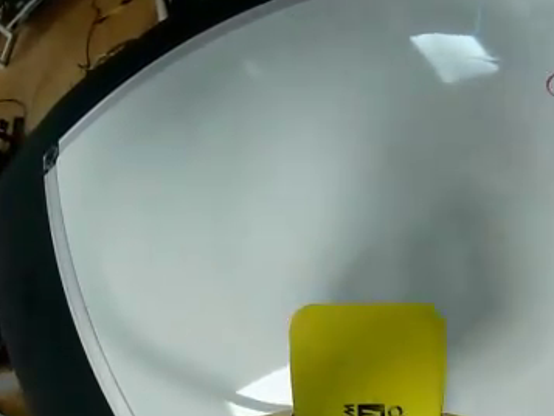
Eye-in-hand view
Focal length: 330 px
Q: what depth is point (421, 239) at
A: 0.156 meters.
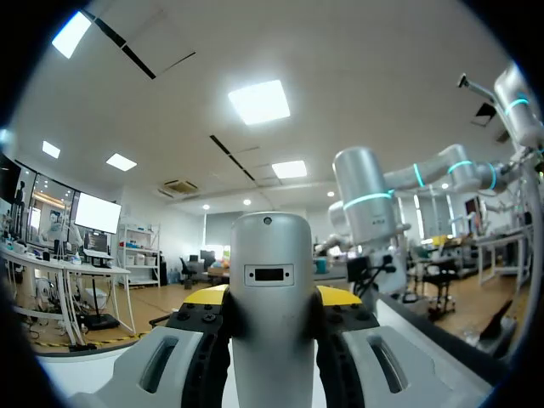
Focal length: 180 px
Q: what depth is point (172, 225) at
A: 4.899 meters.
